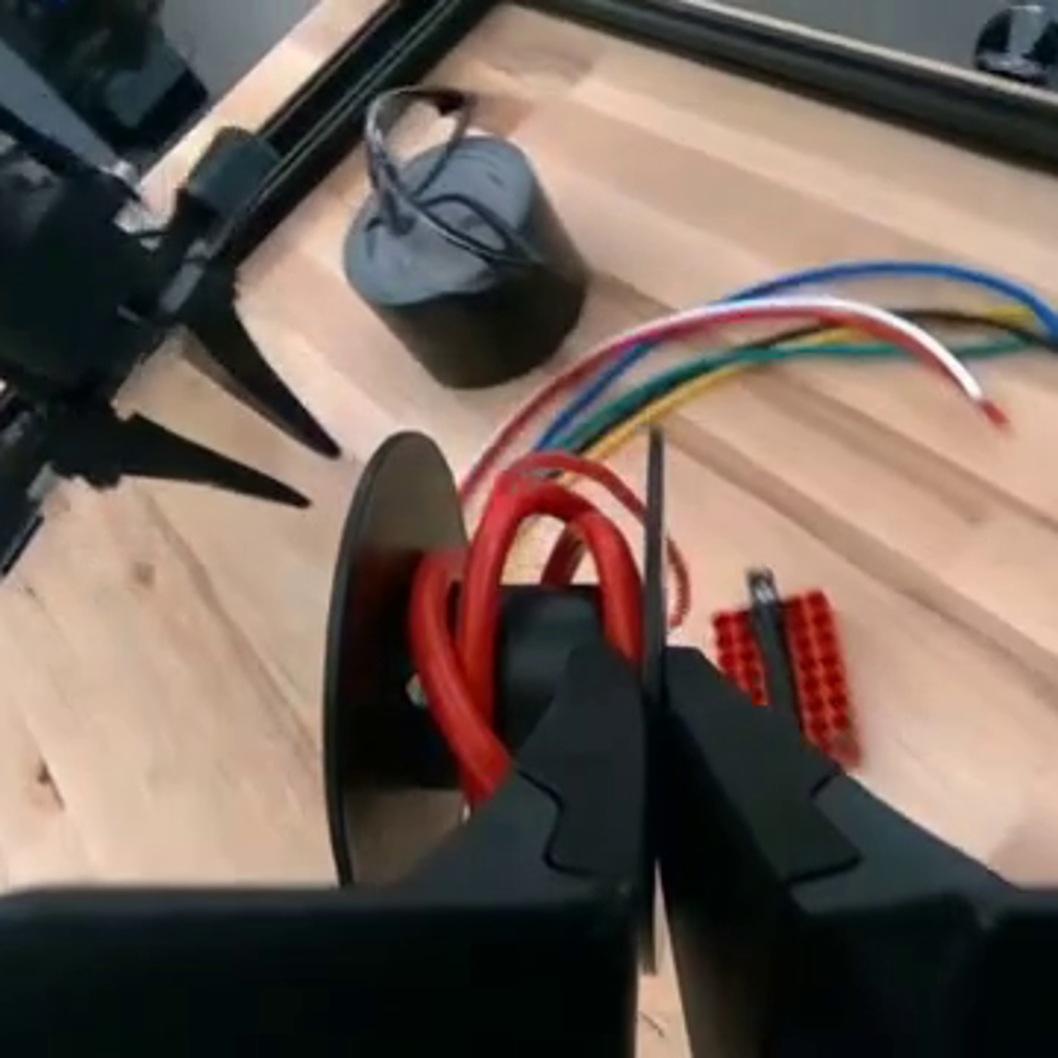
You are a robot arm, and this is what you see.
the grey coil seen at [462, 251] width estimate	5.2 inches
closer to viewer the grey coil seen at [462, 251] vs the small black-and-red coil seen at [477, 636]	the small black-and-red coil
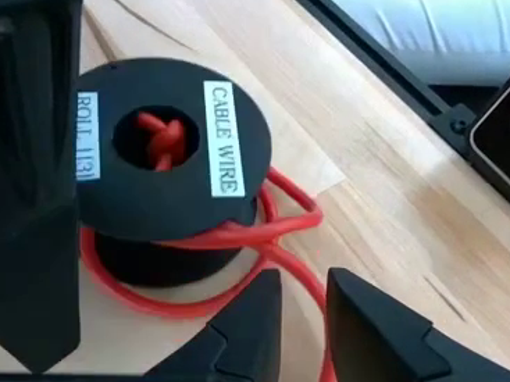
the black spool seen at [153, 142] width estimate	1.9 inches
